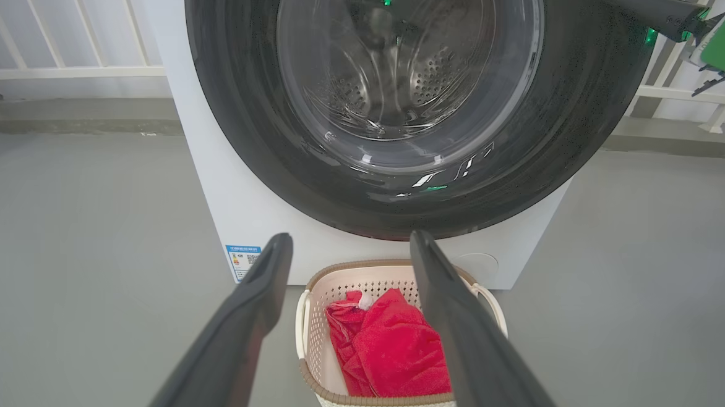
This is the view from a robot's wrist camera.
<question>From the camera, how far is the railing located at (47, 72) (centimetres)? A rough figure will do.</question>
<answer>102 cm</answer>
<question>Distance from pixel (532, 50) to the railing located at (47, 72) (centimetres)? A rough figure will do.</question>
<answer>157 cm</answer>
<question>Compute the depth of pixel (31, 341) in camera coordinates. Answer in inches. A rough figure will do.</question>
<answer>20 in</answer>
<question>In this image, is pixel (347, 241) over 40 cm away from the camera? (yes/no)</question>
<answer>Yes</answer>
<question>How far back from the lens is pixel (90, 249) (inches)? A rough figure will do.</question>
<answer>28 in</answer>
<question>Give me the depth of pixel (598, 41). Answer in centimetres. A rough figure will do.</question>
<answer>31 cm</answer>
